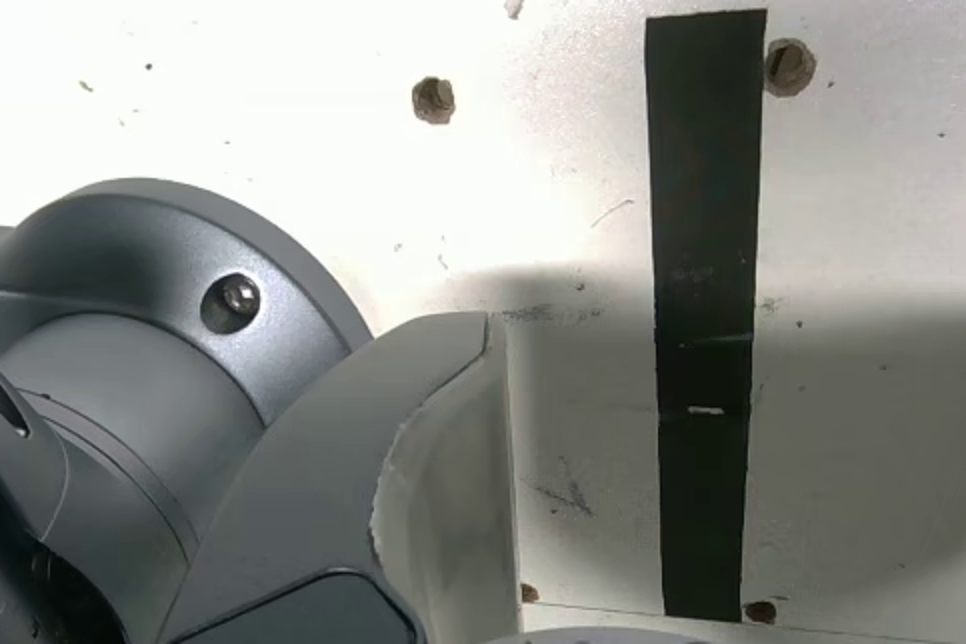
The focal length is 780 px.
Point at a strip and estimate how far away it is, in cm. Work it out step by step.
Pixel: (703, 313)
Edge pixels: (655, 316), (753, 316)
Span in the image = 753 - 655 = 98 px
Real span ≈ 2.0 cm
Distance = focal length · real span / span in the image = 780 · 2.0 / 98 = 15.9 cm
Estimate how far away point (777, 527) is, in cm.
18.8
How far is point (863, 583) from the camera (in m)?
0.191
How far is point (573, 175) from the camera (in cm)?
15.2
